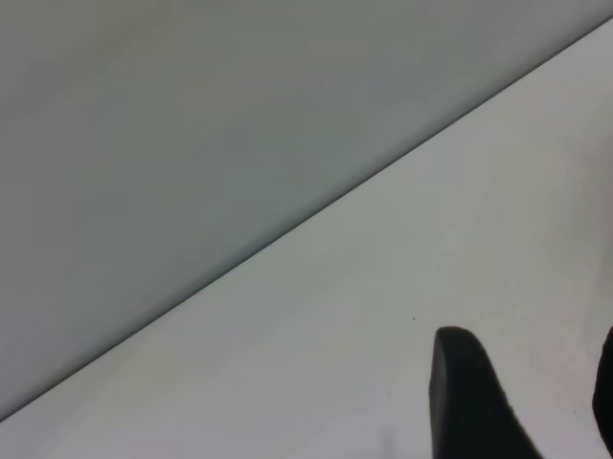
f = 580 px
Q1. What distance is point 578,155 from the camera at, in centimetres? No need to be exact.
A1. The camera is 49 centimetres from point 578,155.

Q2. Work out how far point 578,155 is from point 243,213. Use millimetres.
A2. I'd say 280 millimetres.

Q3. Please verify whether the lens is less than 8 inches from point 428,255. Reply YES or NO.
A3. NO.

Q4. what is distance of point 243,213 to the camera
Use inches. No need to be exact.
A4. 19 inches from the camera.

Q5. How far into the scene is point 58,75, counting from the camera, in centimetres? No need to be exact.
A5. Point 58,75 sits about 32 centimetres away.

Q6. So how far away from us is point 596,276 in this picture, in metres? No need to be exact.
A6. Looks like 0.44 metres.

